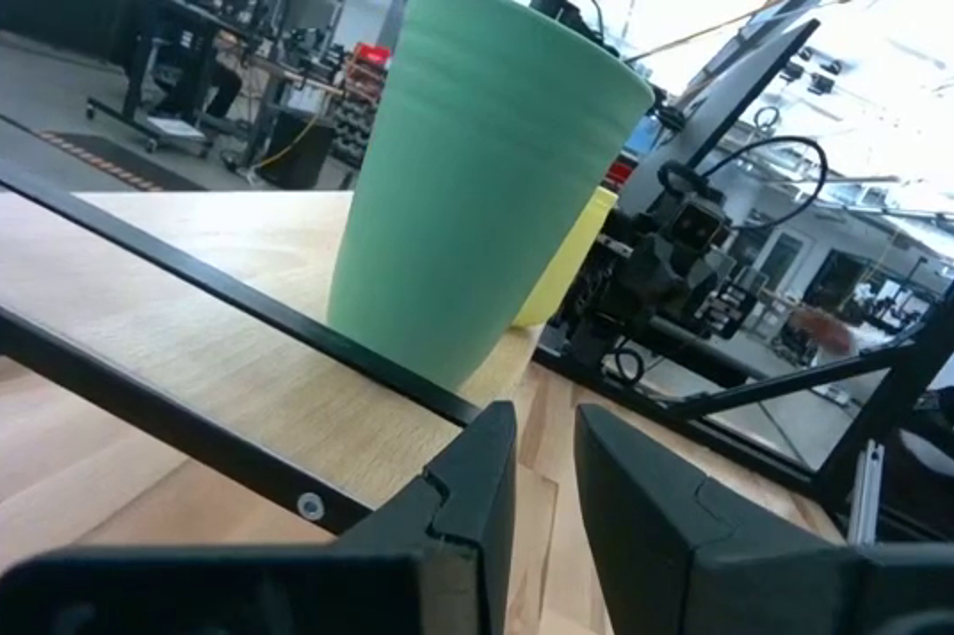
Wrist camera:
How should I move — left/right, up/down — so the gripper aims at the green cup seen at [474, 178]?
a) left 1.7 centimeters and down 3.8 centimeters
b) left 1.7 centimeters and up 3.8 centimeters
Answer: b
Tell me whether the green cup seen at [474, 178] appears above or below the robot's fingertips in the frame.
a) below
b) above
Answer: b
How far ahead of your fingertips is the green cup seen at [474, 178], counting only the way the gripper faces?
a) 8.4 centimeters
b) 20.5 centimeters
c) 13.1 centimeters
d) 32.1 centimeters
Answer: a
